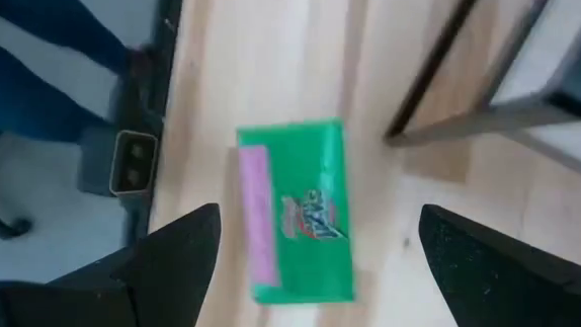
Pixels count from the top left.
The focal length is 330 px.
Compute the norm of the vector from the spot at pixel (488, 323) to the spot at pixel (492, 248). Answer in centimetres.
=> Measured in 3D, the distance from the spot at pixel (488, 323) to the spot at pixel (492, 248) is 1.8 cm.
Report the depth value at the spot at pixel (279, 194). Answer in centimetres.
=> Along the camera's viewing axis, the spot at pixel (279, 194) is 13.2 cm out.
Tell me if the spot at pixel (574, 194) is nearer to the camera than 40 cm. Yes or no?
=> yes
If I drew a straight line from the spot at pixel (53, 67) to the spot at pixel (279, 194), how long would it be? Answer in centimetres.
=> The actual distance between the spot at pixel (53, 67) and the spot at pixel (279, 194) is close to 139.8 cm.
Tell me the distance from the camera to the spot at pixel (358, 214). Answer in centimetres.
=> Seen from the camera, the spot at pixel (358, 214) lies at a depth of 24.3 cm.
